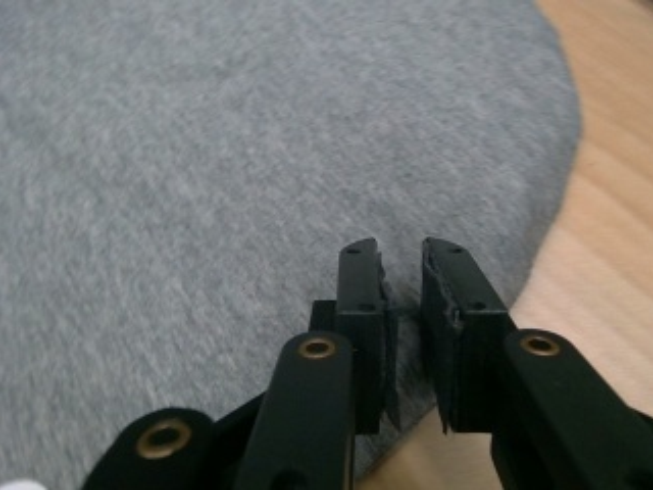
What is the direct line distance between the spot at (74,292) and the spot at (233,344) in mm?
45
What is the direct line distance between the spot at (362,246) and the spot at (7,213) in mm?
105
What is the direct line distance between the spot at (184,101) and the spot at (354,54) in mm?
58
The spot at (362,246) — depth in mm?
95
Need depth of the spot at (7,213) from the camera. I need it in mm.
132
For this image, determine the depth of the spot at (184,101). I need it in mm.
146
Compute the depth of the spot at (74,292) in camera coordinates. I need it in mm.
121
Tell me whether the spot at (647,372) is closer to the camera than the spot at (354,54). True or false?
true
